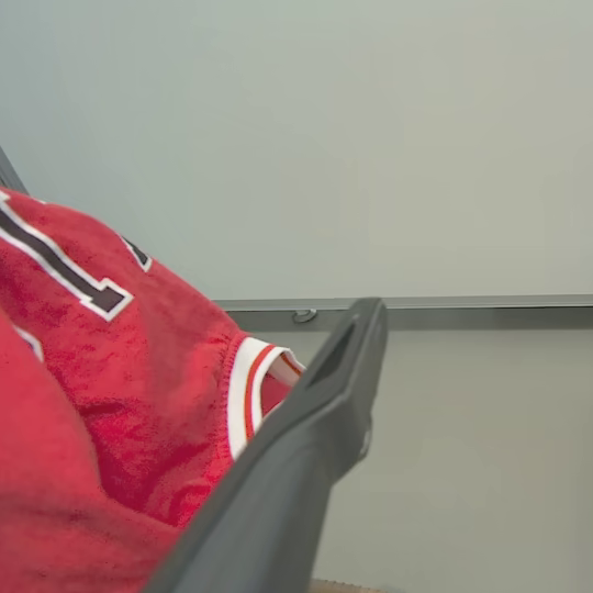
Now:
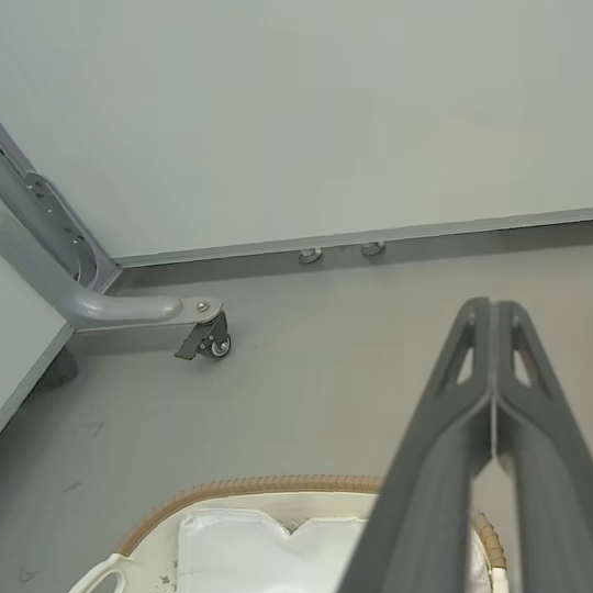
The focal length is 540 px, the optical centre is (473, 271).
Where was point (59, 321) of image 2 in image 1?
hidden
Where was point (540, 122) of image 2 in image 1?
[548, 209]
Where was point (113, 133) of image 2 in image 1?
[120, 181]
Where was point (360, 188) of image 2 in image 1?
[362, 256]
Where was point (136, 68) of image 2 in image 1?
[152, 122]
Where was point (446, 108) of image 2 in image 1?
[455, 187]
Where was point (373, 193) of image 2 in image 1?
[375, 262]
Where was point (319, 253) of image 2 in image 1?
[314, 313]
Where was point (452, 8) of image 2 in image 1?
[470, 94]
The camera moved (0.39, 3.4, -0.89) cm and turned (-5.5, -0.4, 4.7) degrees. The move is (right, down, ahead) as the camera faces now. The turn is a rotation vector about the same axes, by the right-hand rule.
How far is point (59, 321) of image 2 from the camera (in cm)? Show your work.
Match in image 1: hidden, so can't triangulate
Depth ≈ 68.6 cm
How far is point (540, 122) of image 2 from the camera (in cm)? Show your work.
Match in image 1: (548, 209)
Lens distortion: small
With the camera's turn undone = (548, 209) rotated by (5.5, 0.4, -4.7) degrees = (546, 149)
Shift in y = 149 - 122 = 27 px
Pixels from centre = 149 - 271 = -122 px
Depth = (focal length · move down - pixels from centre · move ahead) / shift = (540 · 3.4 - (-122) · (-0.89)) / 27 = (1836 - 108.58) / 27 = 1727.42 / 27 = 64.0 cm
